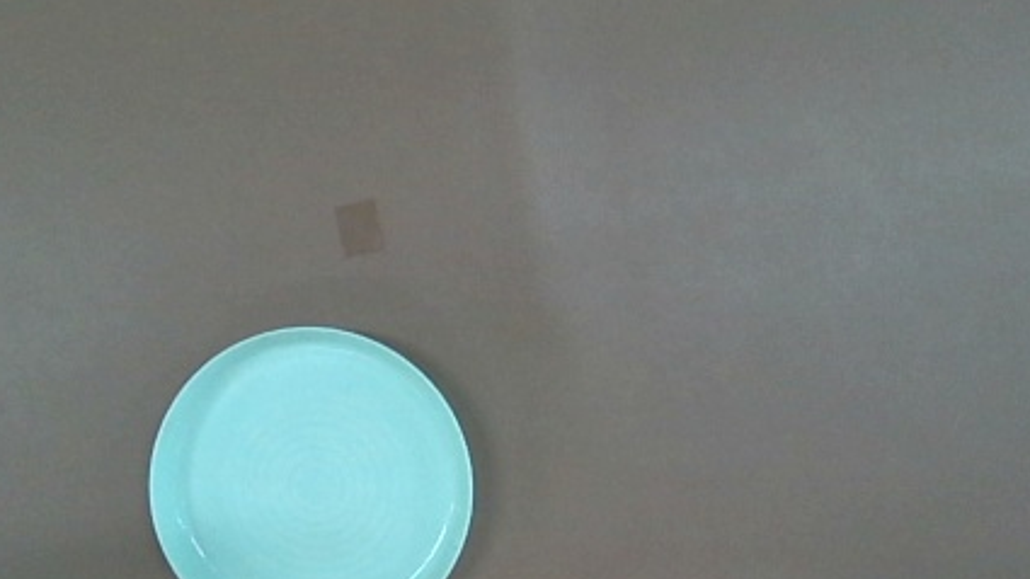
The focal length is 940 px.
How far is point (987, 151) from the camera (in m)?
0.532
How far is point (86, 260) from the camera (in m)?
0.542
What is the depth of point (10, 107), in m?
0.535
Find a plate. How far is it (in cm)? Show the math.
Location: (309, 466)
Endpoints: (151, 488), (471, 488)
Apparent size = 471 - 151 = 320 px
Actual size ≈ 18.5 cm
Distance = focal length · actual size / apparent size = 940 · 18.5 / 320 = 54.3 cm
